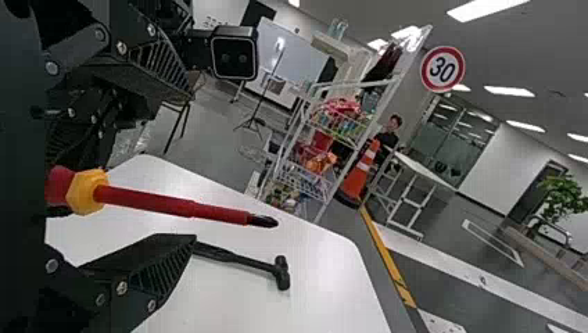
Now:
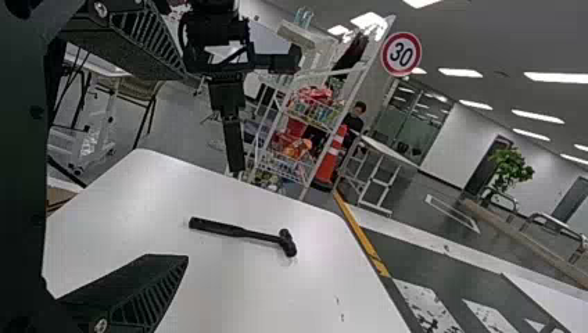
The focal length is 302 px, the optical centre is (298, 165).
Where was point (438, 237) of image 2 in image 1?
[474, 268]
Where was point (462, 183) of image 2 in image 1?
[505, 210]
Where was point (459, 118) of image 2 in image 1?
[506, 140]
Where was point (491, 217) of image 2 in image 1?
[538, 249]
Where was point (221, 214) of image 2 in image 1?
[214, 232]
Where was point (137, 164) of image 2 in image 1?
[139, 171]
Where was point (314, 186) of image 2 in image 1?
[341, 201]
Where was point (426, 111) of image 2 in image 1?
[468, 130]
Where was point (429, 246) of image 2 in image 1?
[462, 276]
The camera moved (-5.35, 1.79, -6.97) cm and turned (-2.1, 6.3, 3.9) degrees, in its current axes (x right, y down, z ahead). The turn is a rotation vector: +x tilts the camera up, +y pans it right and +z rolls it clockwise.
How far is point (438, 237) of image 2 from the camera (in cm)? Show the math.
Same point in image 1: (474, 268)
Lens distortion: small
With the camera's turn undone = (474, 268) rotated by (2.1, -6.3, -3.9) degrees = (436, 240)
Shift in y = 240 - 237 = 3 px, too small to triangulate
Depth by eye ~ 377.5 cm
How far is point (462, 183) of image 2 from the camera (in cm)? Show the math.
Same point in image 1: (505, 210)
Lens distortion: small
With the camera's turn undone = (505, 210) rotated by (2.1, -6.3, -3.9) degrees = (461, 184)
Shift in x = 461 - 462 = -1 px, too small to triangulate
Depth by eye ~ 599.7 cm
